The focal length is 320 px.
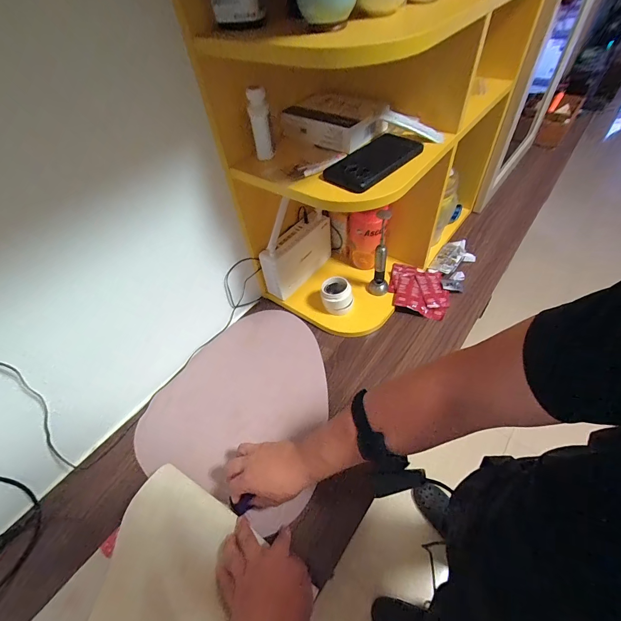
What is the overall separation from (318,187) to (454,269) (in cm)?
48.5

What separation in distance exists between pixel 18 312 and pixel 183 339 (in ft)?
0.960

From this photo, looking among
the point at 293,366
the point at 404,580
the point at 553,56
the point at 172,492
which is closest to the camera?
the point at 172,492

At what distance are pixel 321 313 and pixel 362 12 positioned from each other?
1.650 feet

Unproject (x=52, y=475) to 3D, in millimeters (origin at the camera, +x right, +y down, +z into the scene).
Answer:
(-441, 281, 550)

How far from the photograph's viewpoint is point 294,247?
0.705 metres

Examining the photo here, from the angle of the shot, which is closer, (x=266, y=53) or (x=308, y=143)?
(x=266, y=53)

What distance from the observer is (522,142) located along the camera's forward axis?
43.80 inches

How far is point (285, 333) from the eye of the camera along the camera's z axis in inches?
28.62

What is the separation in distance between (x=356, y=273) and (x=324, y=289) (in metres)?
0.144

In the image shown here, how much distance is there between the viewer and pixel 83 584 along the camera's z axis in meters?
0.469

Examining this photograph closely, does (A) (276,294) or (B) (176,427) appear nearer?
(B) (176,427)

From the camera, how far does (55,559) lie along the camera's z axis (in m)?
0.500

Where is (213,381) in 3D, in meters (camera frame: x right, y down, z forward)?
(-0.201, 0.148, 0.665)

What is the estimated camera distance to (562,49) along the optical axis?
975mm

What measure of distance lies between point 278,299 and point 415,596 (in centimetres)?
110.5

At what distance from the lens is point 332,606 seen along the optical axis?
1041mm

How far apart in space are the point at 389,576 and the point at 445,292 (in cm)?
101.1

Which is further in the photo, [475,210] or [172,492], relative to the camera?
[475,210]

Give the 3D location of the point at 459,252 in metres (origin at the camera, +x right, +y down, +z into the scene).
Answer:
(0.384, -0.150, 0.830)

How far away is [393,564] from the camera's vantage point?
1.116m

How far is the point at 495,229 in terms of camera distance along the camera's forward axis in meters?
1.096

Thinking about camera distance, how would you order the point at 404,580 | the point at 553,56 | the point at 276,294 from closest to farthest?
the point at 276,294, the point at 553,56, the point at 404,580
